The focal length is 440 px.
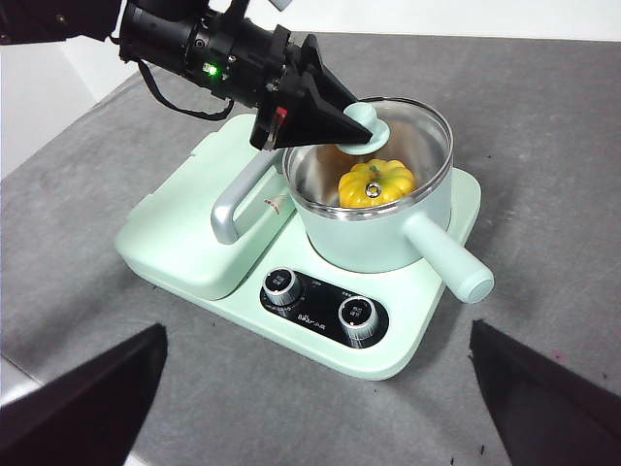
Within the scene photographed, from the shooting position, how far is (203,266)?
1.421 feet

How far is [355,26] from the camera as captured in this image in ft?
2.784

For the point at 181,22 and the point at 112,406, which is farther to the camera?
the point at 181,22

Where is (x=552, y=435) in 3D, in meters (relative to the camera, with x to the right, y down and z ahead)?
(0.046, 0.040, 0.085)

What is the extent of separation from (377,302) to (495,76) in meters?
0.449

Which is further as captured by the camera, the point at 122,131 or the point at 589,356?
the point at 122,131

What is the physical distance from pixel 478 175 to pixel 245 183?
0.289 meters

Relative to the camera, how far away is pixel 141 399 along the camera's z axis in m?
0.107

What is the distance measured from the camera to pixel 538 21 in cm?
68.4

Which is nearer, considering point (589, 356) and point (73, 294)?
point (589, 356)

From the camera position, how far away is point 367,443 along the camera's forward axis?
14.86 inches

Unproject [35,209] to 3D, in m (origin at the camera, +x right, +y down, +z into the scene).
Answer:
(-0.461, -0.037, 0.716)

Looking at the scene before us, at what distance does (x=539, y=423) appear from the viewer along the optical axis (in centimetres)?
8.9

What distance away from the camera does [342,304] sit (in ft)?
1.319

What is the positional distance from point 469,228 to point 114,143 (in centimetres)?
64.6

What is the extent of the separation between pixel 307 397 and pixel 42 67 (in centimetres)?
139.5

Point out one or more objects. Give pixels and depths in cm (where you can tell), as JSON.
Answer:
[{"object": "steamer", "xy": [378, 244], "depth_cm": 38.6}, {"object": "lid", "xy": [418, 132], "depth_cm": 41.9}, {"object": "yellow-orange pumpkin", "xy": [376, 183]}]

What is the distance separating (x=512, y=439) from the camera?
100 millimetres
